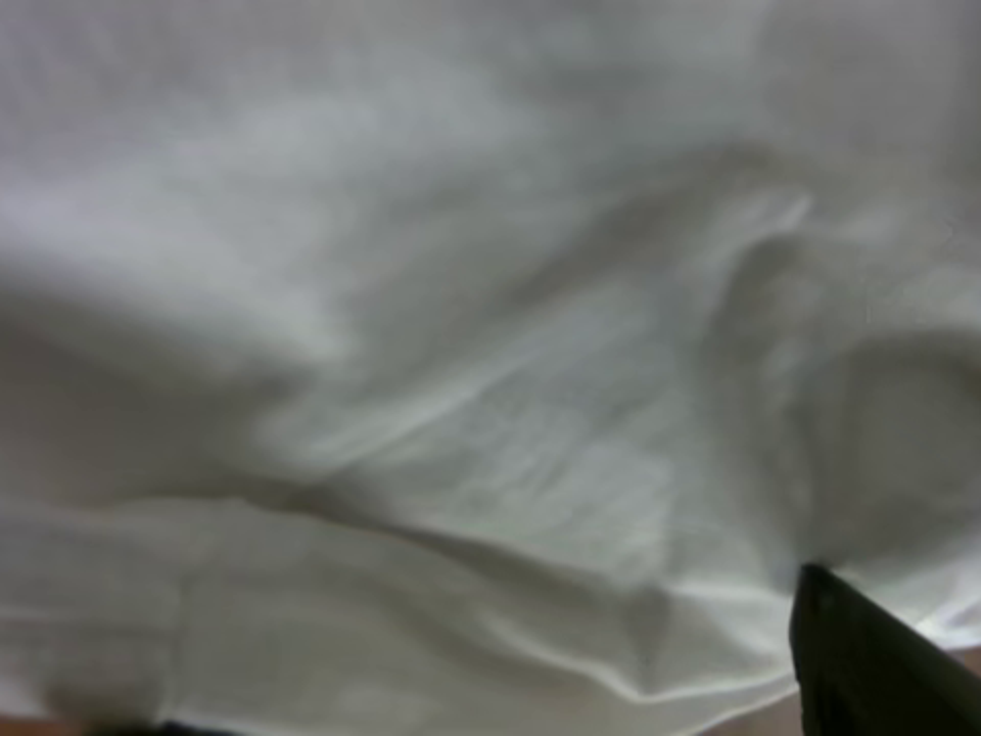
finger alignment to the white fabric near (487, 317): left: 0.4 inches, up: 1.7 inches
camera-to-white fabric distance: 3.1 inches
